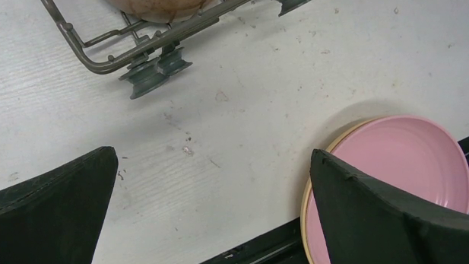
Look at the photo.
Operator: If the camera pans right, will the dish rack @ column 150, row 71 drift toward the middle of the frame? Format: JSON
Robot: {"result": "no"}
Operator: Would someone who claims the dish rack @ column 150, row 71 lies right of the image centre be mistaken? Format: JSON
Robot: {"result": "yes"}
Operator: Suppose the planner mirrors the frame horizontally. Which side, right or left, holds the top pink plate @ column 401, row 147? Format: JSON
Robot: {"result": "left"}
